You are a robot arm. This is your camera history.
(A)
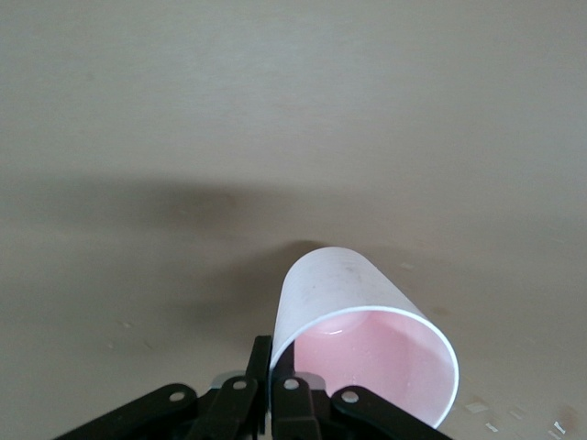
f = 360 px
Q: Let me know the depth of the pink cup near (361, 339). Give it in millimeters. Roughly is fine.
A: About 201mm.
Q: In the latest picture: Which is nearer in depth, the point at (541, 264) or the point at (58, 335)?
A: The point at (58, 335) is closer to the camera.
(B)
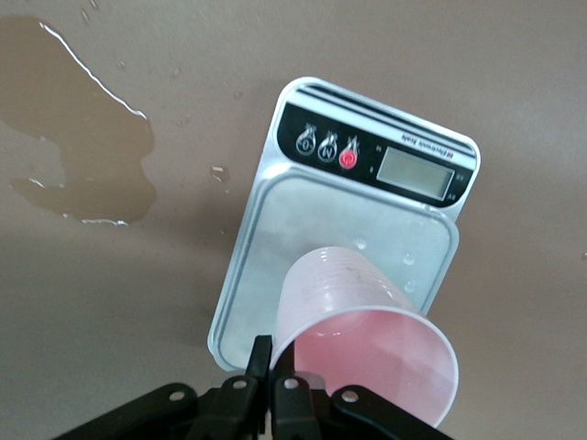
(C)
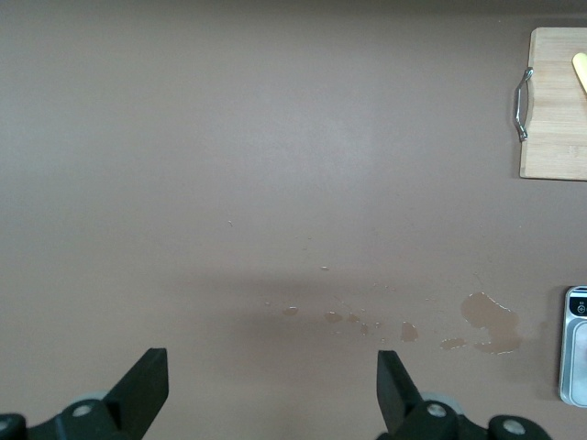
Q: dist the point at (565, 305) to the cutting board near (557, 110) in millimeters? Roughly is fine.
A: About 323mm.
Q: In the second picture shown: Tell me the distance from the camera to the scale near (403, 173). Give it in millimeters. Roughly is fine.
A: It's roughly 236mm from the lens.
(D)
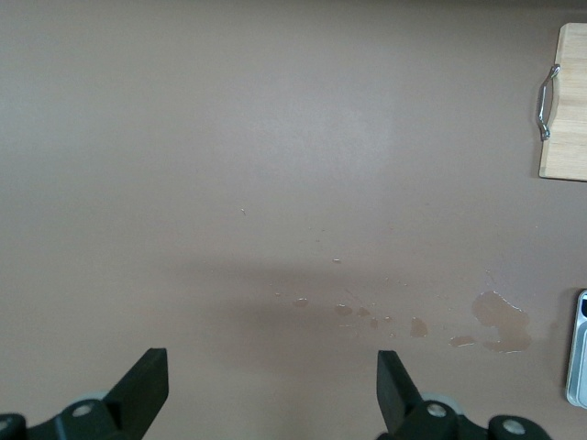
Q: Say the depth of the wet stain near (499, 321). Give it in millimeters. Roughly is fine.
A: It's roughly 606mm from the lens.
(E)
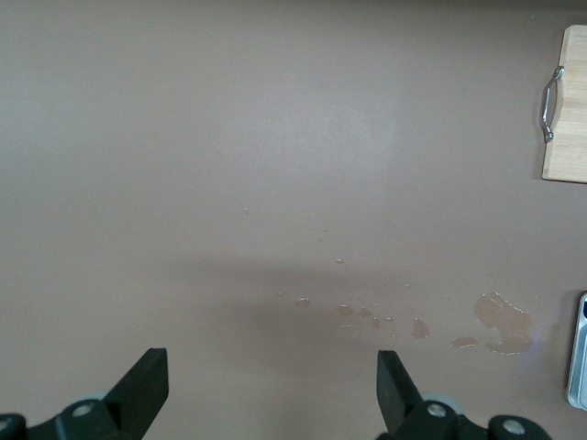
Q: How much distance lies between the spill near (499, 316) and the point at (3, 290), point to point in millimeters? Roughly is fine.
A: About 879mm.
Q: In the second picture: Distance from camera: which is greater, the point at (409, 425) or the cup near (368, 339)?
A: I'd go with the cup near (368, 339).
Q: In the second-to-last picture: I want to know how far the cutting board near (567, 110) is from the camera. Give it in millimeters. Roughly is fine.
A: 563mm, roughly.
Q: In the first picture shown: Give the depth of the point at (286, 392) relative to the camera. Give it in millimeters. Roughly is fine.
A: About 113mm from the camera.
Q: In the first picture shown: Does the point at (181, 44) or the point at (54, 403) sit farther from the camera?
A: I think the point at (54, 403).
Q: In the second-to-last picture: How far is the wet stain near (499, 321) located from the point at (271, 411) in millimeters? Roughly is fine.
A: roughly 432mm
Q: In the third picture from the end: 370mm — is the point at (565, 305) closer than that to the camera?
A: no
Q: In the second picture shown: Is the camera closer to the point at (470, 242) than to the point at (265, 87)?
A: no
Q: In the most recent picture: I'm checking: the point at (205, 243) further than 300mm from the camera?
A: yes
